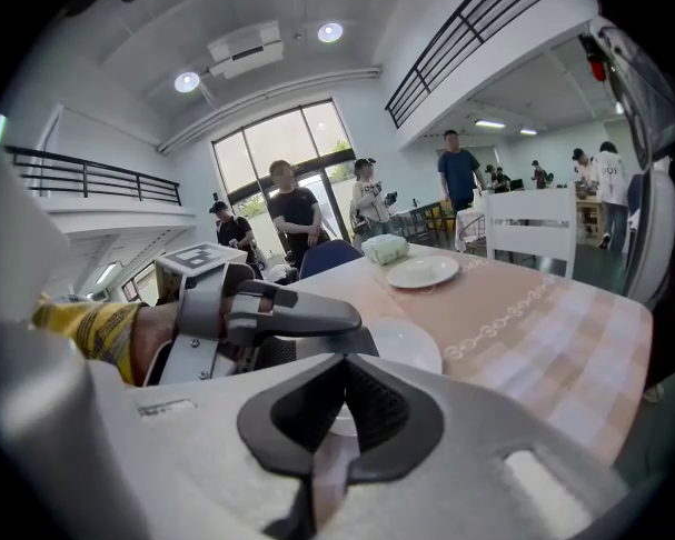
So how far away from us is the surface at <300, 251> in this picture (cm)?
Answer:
150.7 cm
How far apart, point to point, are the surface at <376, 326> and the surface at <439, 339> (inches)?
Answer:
3.2 in
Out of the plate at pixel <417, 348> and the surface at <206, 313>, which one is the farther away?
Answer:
the plate at pixel <417, 348>
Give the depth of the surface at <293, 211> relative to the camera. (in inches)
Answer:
56.0 in
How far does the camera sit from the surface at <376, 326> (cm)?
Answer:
21.7 cm
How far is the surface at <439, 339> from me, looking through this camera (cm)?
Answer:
16.4 cm
